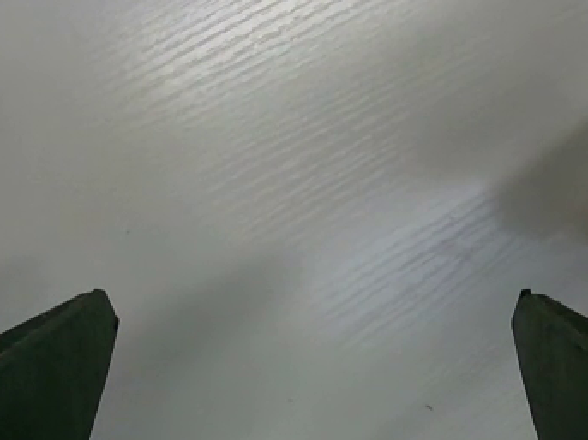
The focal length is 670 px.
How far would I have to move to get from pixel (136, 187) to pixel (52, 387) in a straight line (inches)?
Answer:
4.1 in
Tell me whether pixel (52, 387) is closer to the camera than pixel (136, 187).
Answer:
yes
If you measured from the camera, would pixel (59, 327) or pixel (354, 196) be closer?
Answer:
pixel (59, 327)
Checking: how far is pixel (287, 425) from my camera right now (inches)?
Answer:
9.8 in
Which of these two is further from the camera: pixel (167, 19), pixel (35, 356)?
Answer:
pixel (167, 19)
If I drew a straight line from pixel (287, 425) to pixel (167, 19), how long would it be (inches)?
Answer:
5.8 in
